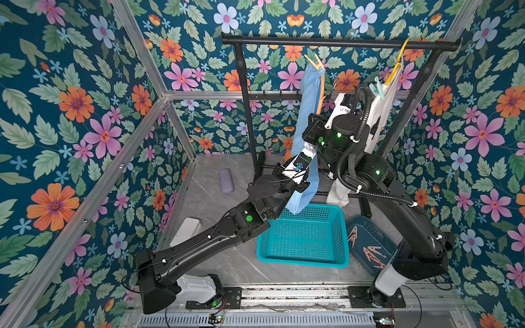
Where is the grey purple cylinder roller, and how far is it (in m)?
(224, 174), 1.106 m
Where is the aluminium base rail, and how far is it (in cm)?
(262, 306), 73.2 cm
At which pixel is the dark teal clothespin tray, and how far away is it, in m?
(367, 240), 0.890 m
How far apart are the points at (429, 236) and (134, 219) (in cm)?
95.7
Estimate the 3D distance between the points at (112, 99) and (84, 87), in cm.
10.9
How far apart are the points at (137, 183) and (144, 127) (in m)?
0.225
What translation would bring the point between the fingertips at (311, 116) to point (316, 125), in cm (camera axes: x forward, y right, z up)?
-9.4, -0.5, -5.1
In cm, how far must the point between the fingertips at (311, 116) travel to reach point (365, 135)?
23.5
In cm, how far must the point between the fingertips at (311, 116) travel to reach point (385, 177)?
26.9
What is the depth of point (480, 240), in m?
0.684
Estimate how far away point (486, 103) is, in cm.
65.4
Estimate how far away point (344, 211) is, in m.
0.986
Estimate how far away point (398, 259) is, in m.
0.470
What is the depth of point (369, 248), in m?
0.859
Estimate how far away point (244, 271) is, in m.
0.818
